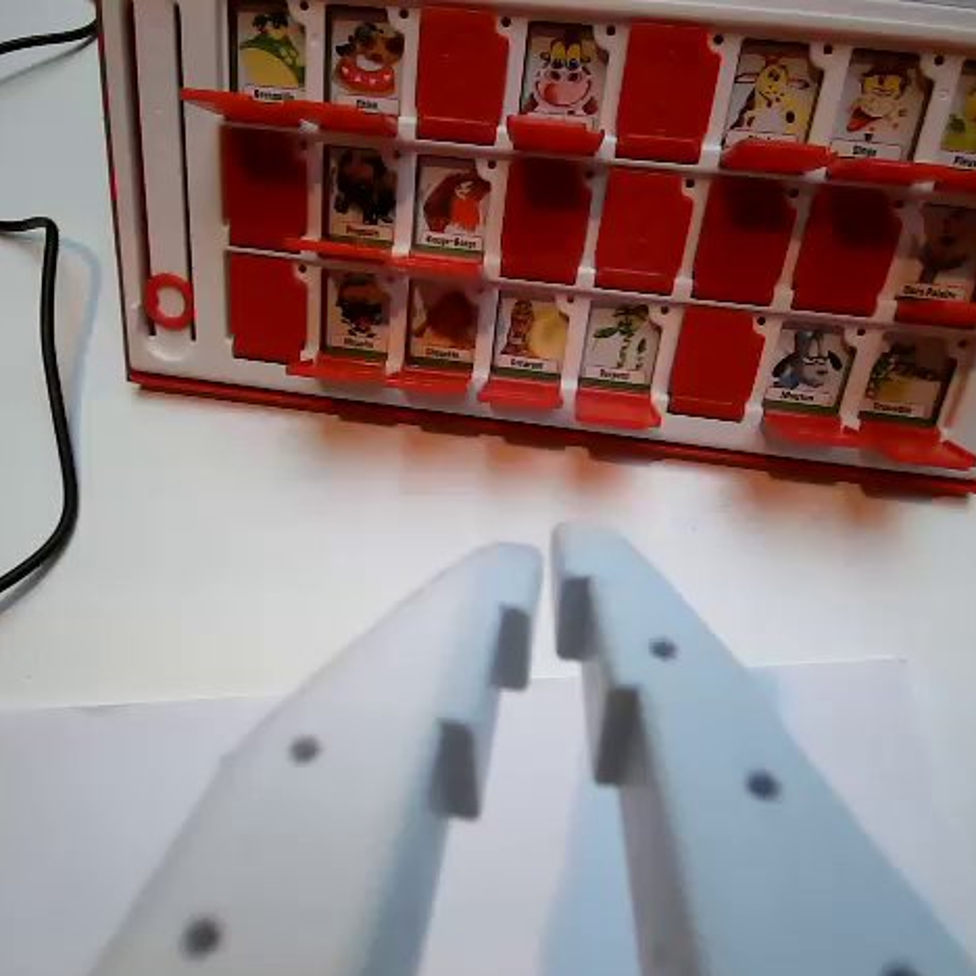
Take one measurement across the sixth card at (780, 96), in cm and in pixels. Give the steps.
Actual size ≈ 2.5 cm
Edges: (734, 90), (816, 102)
Apparent size = √((816 − 734)² + (102 − 90)²) = 83 px
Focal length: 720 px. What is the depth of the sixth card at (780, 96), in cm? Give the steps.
Depth = focal length × actual size / apparent size = 720 × 2.5 / 83 = 21.7 cm
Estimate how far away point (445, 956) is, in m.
0.188
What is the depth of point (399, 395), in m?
0.267
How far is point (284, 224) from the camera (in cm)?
24.7
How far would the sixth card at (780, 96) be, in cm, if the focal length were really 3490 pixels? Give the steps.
Depth = focal length × actual size / apparent size = 3490 × 2.5 / 83 = 105.1 cm
